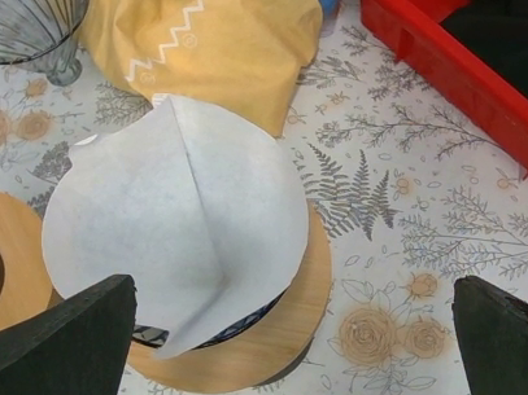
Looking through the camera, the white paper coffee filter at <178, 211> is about 260 mm away.
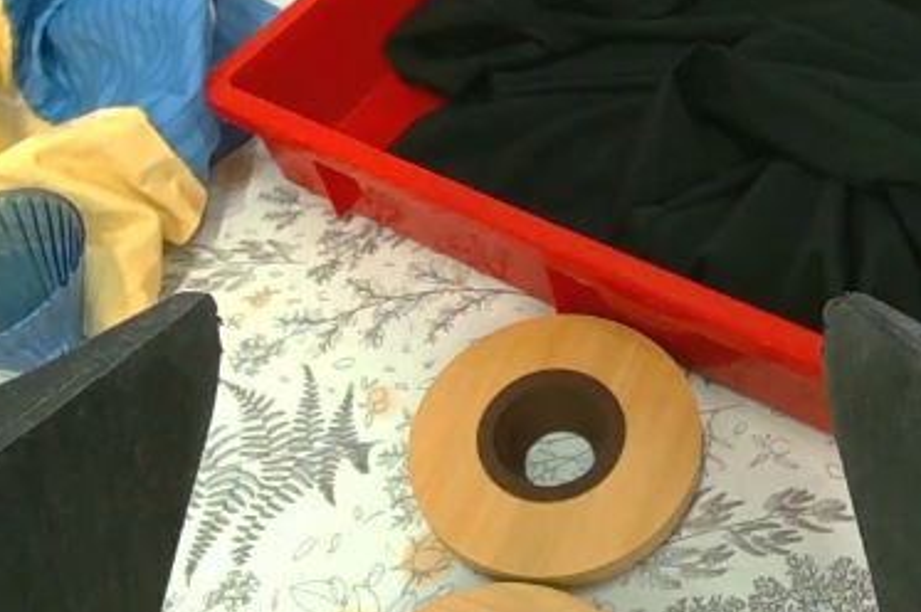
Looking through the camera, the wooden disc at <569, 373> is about 451 mm away.
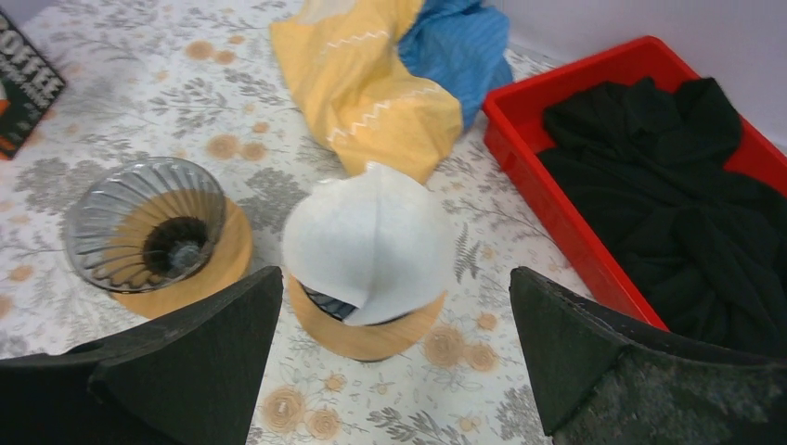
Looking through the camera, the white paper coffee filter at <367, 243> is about 238 mm away.
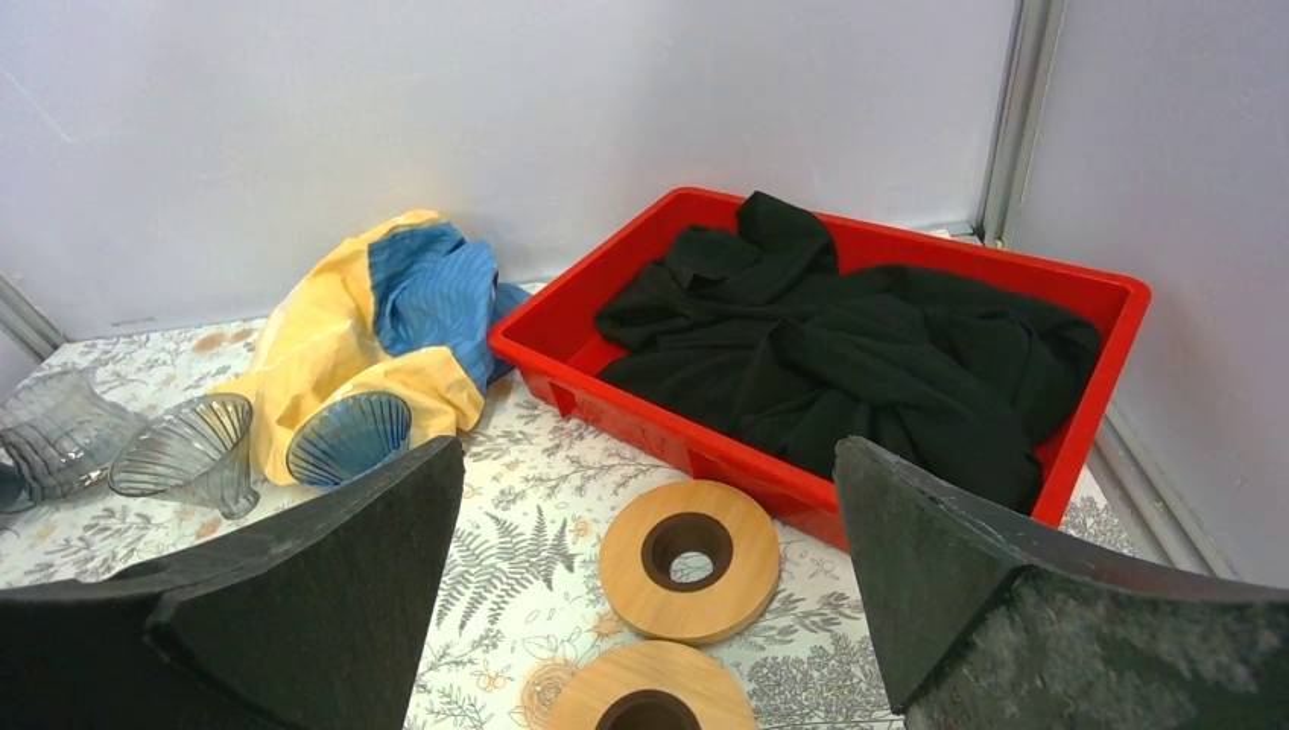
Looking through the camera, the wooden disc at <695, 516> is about 453 mm away.
